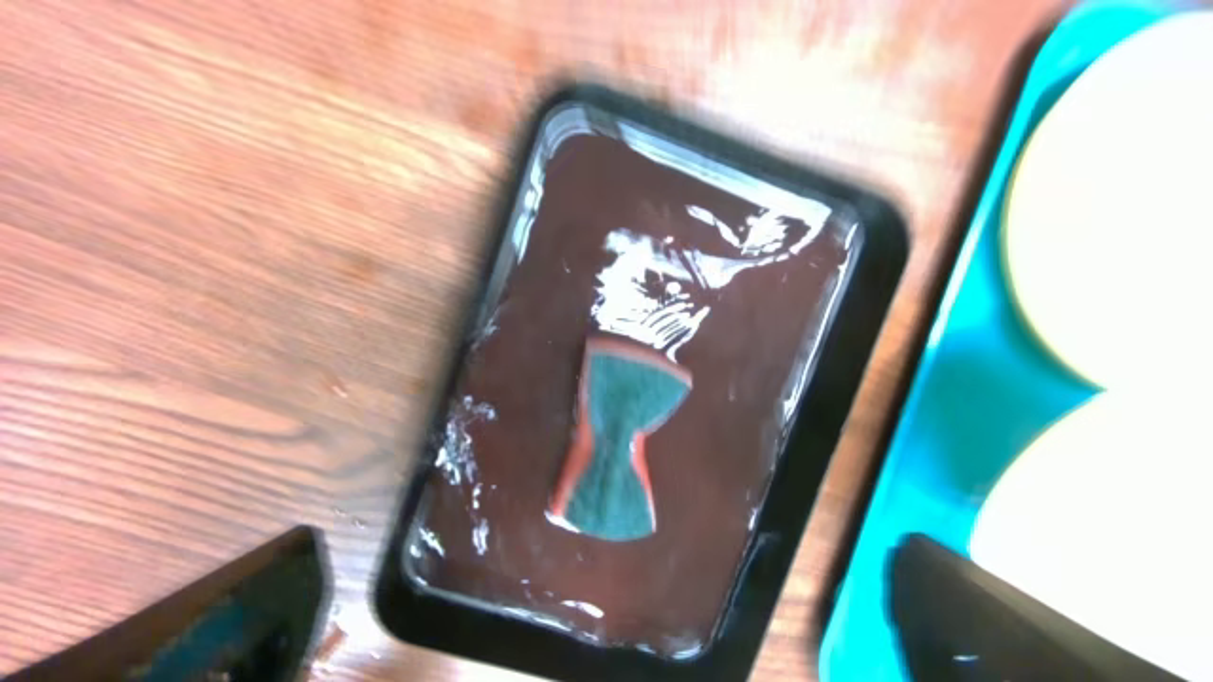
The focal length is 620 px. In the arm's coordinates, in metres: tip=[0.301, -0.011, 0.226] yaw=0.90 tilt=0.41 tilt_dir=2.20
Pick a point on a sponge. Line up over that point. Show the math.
Sponge: at (633, 389)
Spot straight below the gripper: (554, 383)
Error right in the picture ≈ 0.041 m
Error up in the picture ≈ -0.003 m
Picture right, in the arm's axes = (cos(yaw), sin(yaw)) = (cos(0.90), sin(0.90)) = (0.622, 0.783)
Picture up, in the arm's axes = (-sin(yaw), cos(yaw)) = (-0.783, 0.622)
Move = error right * picture right + error up * picture up = 0.041 * (0.622, 0.783) + (-0.003) * (-0.783, 0.622) = (0.028, 0.030) m
Target = tip + move = (0.301, -0.011) + (0.028, 0.030) = (0.329, 0.019) m
Length of the move = sqrt(0.028^2 + 0.030^2) = 0.041 m
Lined up before the move (within 0.02 m)? 0.041 >= 0.02, so no
